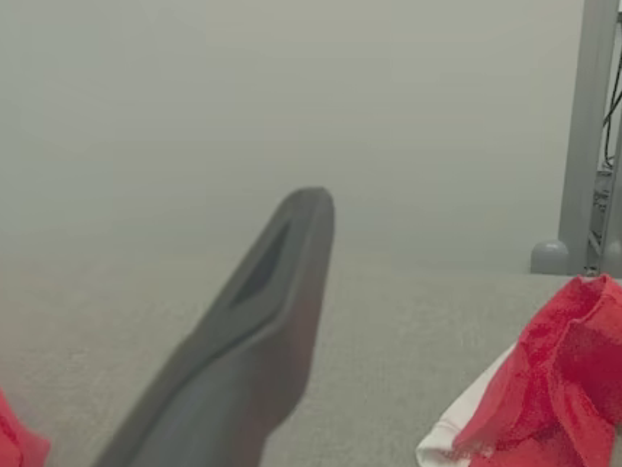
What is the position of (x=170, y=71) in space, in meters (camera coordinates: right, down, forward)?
(-0.126, -0.146, 0.683)

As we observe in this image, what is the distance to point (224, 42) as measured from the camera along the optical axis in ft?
2.160

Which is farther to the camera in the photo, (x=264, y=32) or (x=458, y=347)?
(x=264, y=32)

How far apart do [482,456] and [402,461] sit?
0.106 ft

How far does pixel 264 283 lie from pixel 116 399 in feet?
0.931

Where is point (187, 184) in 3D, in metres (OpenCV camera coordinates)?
(-0.115, -0.047, 0.740)

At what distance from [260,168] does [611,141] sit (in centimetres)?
33.3

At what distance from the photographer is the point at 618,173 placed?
0.637 metres

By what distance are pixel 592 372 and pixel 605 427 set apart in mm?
25

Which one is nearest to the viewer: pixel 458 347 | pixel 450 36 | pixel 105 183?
pixel 458 347

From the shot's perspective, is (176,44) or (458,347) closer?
(458,347)

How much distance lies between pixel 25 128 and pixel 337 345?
48.6cm

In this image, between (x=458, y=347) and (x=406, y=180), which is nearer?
(x=458, y=347)

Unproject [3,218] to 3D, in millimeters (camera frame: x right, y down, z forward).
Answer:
(-298, -19, 804)

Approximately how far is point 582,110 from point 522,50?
80mm

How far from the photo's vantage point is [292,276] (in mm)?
91

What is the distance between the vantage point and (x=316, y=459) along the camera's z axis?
0.312m

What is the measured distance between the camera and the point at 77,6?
67.2 cm

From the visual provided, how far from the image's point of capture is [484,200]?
26.76 inches

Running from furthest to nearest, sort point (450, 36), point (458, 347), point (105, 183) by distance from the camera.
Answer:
point (105, 183) > point (450, 36) > point (458, 347)

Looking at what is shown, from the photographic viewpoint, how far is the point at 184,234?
2.522 feet

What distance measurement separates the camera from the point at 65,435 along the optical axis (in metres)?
0.340

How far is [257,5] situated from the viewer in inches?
24.95
